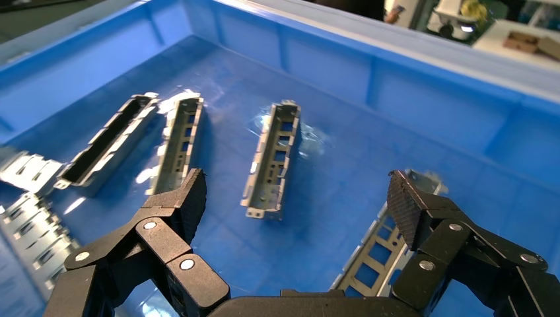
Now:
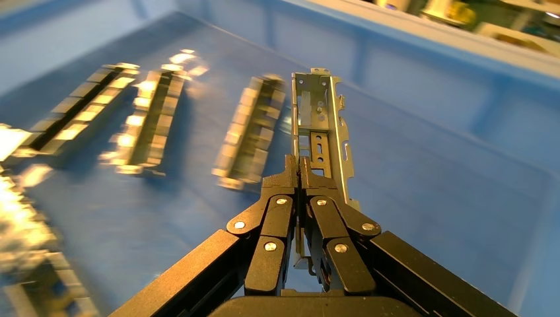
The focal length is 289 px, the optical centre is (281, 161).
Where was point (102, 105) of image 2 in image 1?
[127, 134]
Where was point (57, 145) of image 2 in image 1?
[87, 176]
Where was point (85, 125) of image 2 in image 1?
[111, 155]
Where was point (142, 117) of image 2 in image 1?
[165, 146]
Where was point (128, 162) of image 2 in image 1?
[155, 190]
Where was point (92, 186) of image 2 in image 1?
[121, 214]
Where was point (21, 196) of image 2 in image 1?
[57, 226]
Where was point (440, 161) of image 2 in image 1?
[454, 184]
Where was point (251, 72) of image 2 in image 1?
[265, 96]
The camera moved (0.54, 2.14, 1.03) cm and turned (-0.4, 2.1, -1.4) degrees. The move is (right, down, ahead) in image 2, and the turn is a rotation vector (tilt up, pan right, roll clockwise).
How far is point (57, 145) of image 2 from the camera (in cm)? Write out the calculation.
Match in image 1: (87, 176)
Lens distortion: small
Without the rotation = (87, 176) rotated by (0.4, -2.1, 1.4) degrees = (71, 169)
Shift in y = 169 − 145 = 24 px
Pixels from centre = 169 − 161 = 8 px
Depth = (focal length × move down − pixels from centre × move ahead) / shift = (289 × 2.14 − 8 × 1.03) / 24 = (618.46 − 8.24) / 24 = 610.22 / 24 = 25.4 cm
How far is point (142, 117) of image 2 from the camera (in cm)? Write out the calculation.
Match in image 1: (165, 146)
Lens distortion: small
Without the rotation = (165, 146) rotated by (0.4, -2.1, 1.4) degrees = (153, 141)
Shift in y = 141 − 117 = 24 px
Pixels from centre = 141 − 161 = -20 px
Depth = (focal length × move down − pixels from centre × move ahead) / shift = (289 × 2.14 − (-20) × 1.03) / 24 = (618.46 − (-20.6)) / 24 = 639.06 / 24 = 26.6 cm
